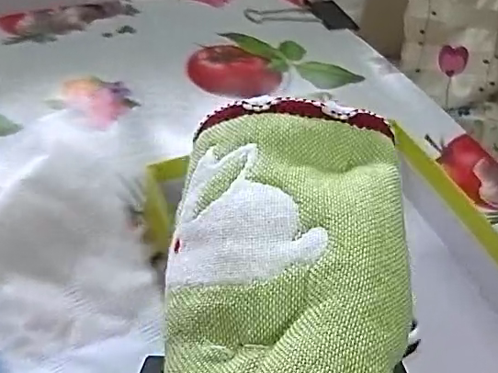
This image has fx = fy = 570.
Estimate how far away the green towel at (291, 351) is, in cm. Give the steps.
True size ≈ 4.4 cm
Edges: (166, 346), (401, 356)
Size in pixels = sqrt((401 - 166)^2 + (356 - 346)^2) = 235 px
Depth = focal length * true size / size in pixels = 570 * 4.4 / 235 = 10.7 cm
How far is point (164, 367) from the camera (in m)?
0.108
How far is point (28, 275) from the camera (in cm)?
16.9
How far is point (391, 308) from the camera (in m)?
0.102
